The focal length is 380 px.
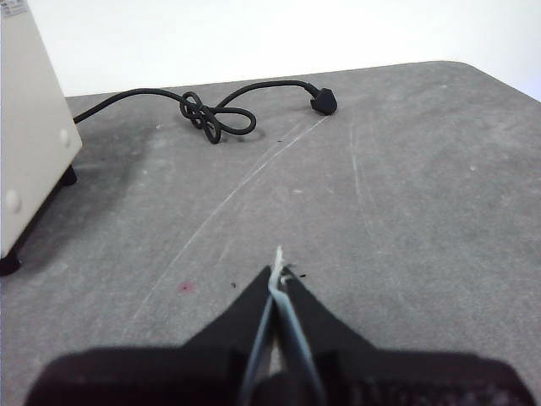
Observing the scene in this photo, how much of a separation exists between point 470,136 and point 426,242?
0.21 meters

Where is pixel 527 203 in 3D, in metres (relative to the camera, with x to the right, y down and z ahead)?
(0.221, 0.001, 0.340)

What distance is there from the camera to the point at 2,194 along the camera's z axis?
28.8cm

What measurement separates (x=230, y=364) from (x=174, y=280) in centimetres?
24.6

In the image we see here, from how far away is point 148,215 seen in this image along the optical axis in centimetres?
36.5

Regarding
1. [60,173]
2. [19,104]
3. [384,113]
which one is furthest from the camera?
[384,113]

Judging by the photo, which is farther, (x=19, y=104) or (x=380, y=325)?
(x=19, y=104)

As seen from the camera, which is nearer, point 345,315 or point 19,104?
point 345,315

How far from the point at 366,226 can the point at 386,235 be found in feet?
0.07

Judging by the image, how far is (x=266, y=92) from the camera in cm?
63.5

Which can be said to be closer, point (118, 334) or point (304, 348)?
point (304, 348)

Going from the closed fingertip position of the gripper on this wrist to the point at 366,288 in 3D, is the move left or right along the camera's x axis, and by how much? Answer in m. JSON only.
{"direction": "right", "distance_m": 0.064}

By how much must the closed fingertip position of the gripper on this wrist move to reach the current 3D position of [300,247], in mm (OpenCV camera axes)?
(19, 12, 178)

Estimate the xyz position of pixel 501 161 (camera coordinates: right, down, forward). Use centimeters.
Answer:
(23.4, -4.2, 40.0)

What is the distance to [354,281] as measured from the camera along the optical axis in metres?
0.28

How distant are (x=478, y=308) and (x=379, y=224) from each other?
0.10 meters

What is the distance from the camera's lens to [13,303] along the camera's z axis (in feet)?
0.93

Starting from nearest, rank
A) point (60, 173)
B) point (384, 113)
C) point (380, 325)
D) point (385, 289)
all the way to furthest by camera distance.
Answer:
point (380, 325)
point (385, 289)
point (60, 173)
point (384, 113)

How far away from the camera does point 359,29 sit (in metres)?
0.67

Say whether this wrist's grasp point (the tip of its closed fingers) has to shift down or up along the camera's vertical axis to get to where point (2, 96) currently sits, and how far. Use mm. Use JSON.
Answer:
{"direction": "up", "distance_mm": 107}

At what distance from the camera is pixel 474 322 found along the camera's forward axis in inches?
9.56

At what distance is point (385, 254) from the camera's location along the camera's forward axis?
0.30 meters

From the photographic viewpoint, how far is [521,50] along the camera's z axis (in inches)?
27.68

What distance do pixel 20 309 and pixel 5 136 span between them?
132mm

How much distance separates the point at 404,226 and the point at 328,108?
0.26 meters

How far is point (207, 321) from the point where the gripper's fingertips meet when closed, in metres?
0.14

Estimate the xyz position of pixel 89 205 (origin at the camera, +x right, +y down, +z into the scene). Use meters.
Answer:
(-0.190, 0.003, 0.386)
